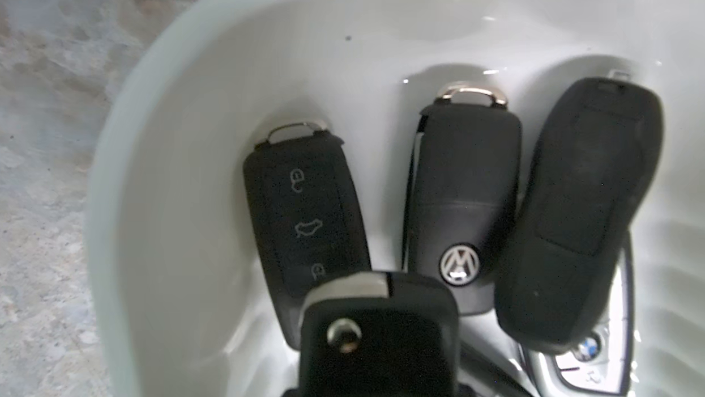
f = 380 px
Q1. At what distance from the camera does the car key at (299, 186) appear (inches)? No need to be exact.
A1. 4 in

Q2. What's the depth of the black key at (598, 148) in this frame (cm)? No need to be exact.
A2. 11 cm

